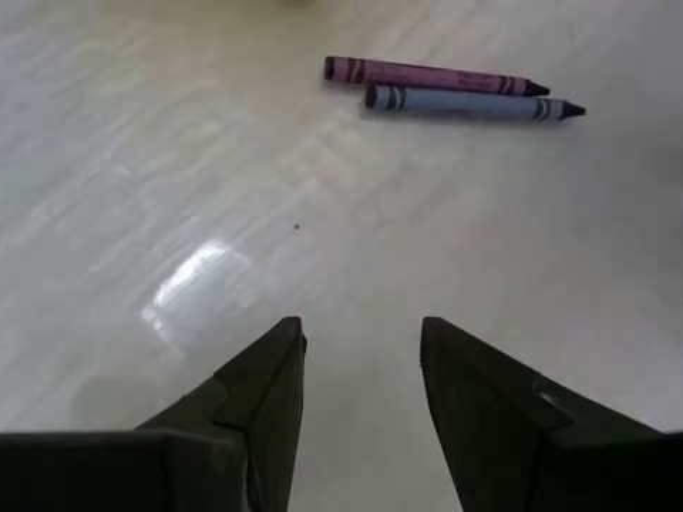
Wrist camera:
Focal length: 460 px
How does the arm need to move the fingertips, in the gripper frame, to reach the grey-blue crayon at (419,100)?
That's 27 millimetres to the right, 53 millimetres up and 86 millimetres forward.
Along the line the hand is pointing, how far ahead of the fingertips does the purple crayon at (349,70) lie?
I'd say 88 millimetres.
